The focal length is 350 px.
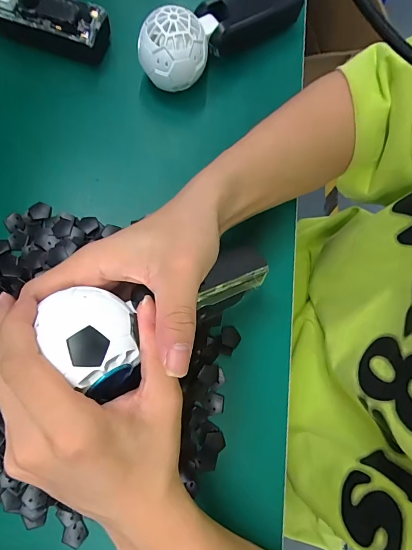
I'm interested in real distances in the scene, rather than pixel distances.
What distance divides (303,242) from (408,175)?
22.5cm

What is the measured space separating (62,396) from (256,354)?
192mm

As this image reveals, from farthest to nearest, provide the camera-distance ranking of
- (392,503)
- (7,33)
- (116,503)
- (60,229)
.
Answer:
(7,33), (60,229), (392,503), (116,503)

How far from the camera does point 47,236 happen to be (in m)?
0.301

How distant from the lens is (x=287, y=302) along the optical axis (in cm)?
32.1

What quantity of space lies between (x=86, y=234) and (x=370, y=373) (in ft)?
0.933

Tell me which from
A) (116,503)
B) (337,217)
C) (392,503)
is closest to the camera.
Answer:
(116,503)

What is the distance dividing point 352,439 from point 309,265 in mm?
257

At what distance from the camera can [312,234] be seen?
0.527m

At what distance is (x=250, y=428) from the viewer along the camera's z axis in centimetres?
29.1

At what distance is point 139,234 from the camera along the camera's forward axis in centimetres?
19.9

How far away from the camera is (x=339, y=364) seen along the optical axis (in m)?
0.369

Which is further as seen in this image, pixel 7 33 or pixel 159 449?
pixel 7 33

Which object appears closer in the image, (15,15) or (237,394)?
(237,394)

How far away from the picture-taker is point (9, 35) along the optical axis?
0.352 metres

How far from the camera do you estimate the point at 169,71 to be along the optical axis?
32.0 cm

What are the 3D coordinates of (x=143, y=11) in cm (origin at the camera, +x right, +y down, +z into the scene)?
(-7.9, -32.6, 44.6)

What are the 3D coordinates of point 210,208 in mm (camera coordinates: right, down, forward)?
(2, -41, 219)

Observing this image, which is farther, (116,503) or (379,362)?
(379,362)

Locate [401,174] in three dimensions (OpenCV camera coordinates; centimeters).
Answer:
(16.8, -8.6, 31.8)

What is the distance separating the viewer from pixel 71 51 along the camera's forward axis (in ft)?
1.118

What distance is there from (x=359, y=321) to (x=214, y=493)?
0.213 meters

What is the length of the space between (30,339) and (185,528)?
0.132 meters
